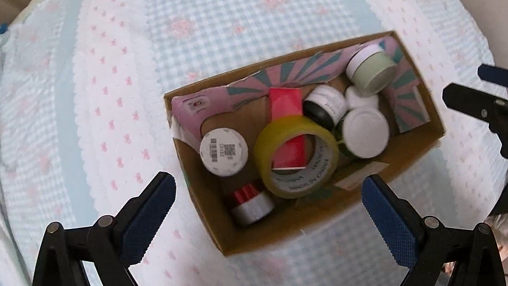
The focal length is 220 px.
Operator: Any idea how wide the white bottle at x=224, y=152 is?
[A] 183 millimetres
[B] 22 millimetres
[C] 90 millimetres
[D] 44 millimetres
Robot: [D] 44 millimetres
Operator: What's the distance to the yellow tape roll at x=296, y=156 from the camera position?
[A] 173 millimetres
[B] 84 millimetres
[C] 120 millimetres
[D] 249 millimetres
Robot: [D] 249 millimetres
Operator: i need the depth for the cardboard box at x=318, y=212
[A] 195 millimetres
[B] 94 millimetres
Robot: [A] 195 millimetres
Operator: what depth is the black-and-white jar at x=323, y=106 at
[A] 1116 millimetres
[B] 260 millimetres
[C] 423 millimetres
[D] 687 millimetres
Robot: [B] 260 millimetres
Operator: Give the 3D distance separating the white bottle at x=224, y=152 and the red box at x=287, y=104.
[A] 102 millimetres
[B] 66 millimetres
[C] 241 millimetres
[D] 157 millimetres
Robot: [A] 102 millimetres
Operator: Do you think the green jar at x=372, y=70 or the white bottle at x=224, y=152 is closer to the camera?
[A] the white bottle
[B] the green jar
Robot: [A] the white bottle
